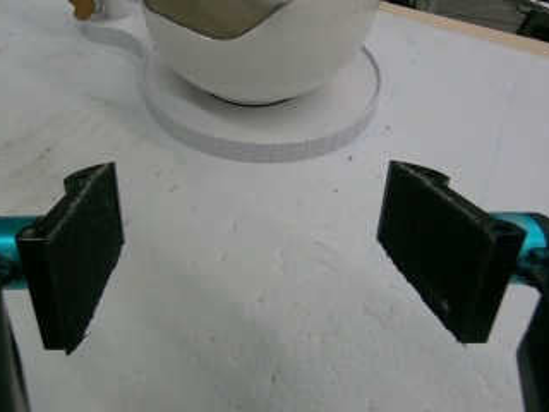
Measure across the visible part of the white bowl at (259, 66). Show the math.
Real size ≈ 10.6 cm
Edges: (162, 52), (357, 52)
Apparent size = 357 − 162 = 195 px
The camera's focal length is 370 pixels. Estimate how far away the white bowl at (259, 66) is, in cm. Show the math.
Depth = focal length × real size ÷ apparent size = 370 × 10.6 ÷ 195 = 20.1 cm
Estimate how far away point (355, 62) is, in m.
0.268
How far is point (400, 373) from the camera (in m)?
0.149
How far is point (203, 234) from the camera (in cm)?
19.1
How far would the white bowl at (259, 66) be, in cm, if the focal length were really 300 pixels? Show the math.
Depth = focal length × real size ÷ apparent size = 300 × 10.6 ÷ 195 = 16.3 cm
